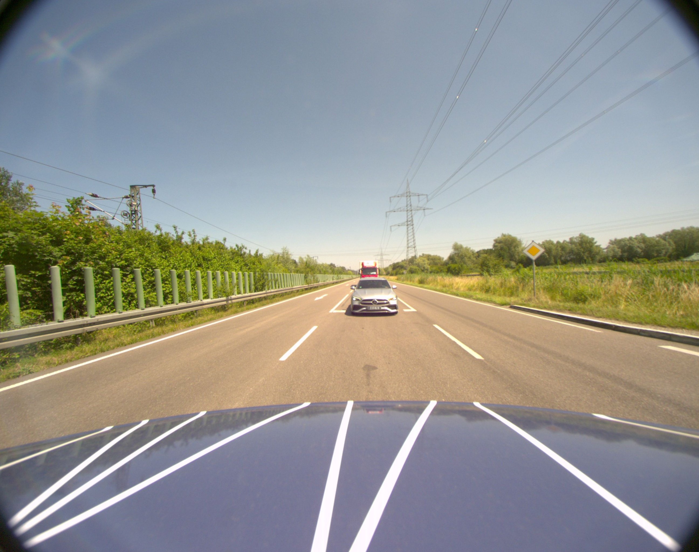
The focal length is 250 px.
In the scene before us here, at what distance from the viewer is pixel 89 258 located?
837 centimetres

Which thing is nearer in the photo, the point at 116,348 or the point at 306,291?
the point at 116,348

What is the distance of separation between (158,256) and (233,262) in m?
6.71

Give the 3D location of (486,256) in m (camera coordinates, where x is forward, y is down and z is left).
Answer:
(34.24, -3.12, -18.91)

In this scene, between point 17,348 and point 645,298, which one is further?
point 645,298

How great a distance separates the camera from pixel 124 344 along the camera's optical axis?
6283 millimetres

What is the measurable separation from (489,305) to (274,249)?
26.1 m

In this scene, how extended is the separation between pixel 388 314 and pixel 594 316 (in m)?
6.48

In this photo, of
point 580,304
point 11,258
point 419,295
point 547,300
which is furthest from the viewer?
point 419,295

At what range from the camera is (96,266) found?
27.9 ft

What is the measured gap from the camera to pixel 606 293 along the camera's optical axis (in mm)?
9347

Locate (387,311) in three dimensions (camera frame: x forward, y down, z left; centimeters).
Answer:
(944, 128, -143)

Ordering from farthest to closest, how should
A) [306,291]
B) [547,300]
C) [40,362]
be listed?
[306,291], [547,300], [40,362]

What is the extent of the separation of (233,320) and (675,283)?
16042 mm

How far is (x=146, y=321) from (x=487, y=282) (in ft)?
66.5

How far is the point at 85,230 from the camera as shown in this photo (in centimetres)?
829

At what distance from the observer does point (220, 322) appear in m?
9.46

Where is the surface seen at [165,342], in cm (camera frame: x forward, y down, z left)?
(662, 172, 498)

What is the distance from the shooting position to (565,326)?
24.3ft

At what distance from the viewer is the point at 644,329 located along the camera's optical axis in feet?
19.8

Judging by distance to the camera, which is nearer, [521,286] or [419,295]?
[521,286]

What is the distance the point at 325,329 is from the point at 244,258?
15.2 m

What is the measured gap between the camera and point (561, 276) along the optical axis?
39.4 feet
